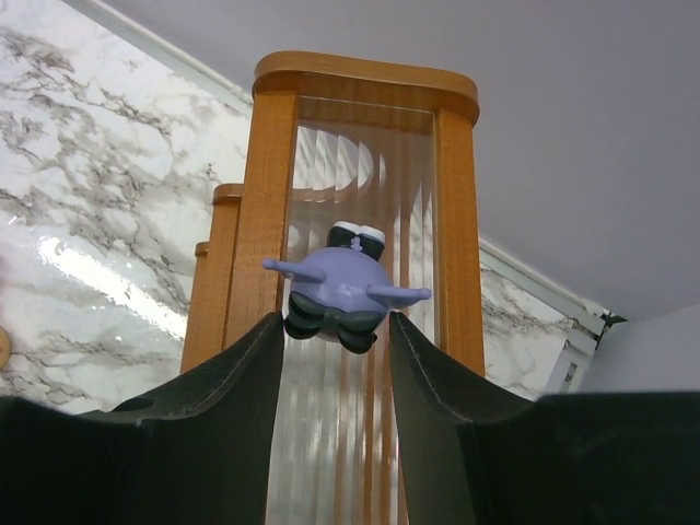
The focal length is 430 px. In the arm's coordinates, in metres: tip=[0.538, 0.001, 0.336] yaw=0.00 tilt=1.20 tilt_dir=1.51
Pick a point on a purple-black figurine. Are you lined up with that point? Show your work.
Purple-black figurine: pixel (343, 294)
Where the gripper would land if lowered vertically: (335, 321)
Offset right in the picture: about 0.001 m
Offset up in the picture: about 0.005 m
Picture right, in the arm's axes = (cos(yaw), sin(yaw)) = (cos(0.00), sin(0.00)) = (1.000, 0.000)
Picture up, in the arm's axes = (-sin(yaw), cos(yaw)) = (0.000, 1.000)
Move = offset right * picture right + offset up * picture up = 0.001 * (1.000, 0.000) + 0.005 * (0.000, 1.000) = (0.001, 0.005) m
Goal = tip + move = (0.538, 0.001) + (0.001, 0.005) = (0.539, 0.006) m
Length of the move = sqrt(0.001^2 + 0.005^2) = 0.005 m
Lined up (within 0.02 m)? 0.005 < 0.02, so yes
